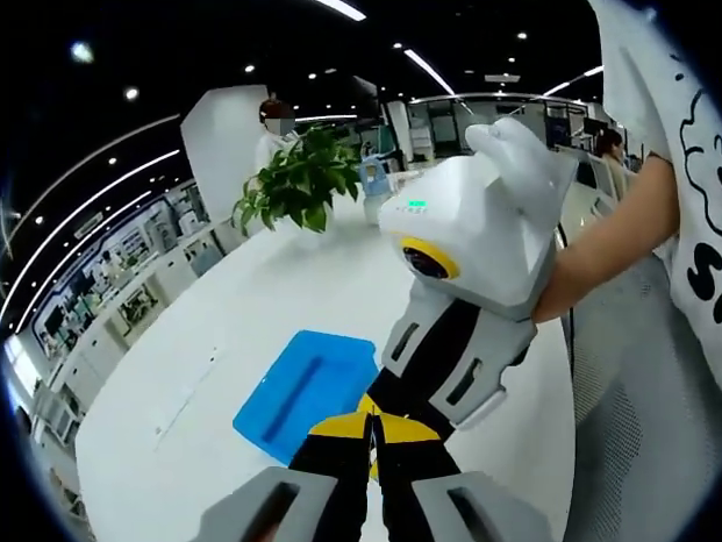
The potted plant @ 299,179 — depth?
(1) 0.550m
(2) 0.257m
1
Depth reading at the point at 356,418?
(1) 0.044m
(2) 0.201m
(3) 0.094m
3
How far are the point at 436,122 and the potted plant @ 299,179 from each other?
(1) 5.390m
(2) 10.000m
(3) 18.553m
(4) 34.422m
1
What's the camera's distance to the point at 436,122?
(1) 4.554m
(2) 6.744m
1
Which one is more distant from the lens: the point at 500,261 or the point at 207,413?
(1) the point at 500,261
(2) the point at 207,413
2
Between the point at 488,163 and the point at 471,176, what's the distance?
0.012m.
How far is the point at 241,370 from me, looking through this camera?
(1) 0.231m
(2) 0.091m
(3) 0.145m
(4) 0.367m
4
